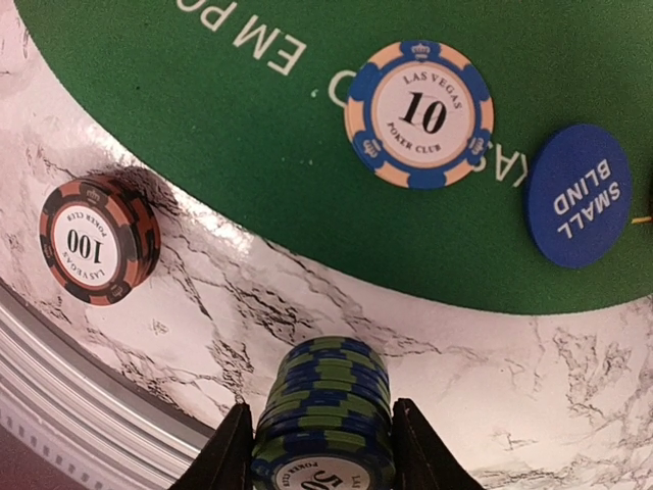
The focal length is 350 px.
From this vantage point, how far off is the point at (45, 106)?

91 millimetres

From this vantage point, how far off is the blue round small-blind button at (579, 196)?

91 millimetres

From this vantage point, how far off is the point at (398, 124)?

85 millimetres

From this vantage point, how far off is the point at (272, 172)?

96 millimetres

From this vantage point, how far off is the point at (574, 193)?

91 millimetres

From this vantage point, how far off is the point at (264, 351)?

118 millimetres

